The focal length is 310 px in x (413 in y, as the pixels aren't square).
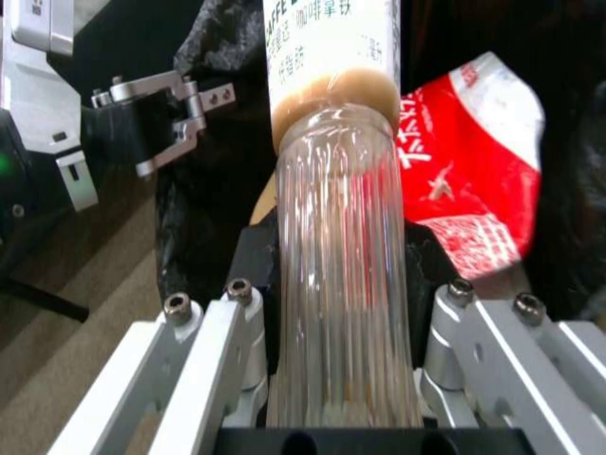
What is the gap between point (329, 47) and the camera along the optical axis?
0.353 ft

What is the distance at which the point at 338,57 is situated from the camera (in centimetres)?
10.6

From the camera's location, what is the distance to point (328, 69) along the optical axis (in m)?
0.108
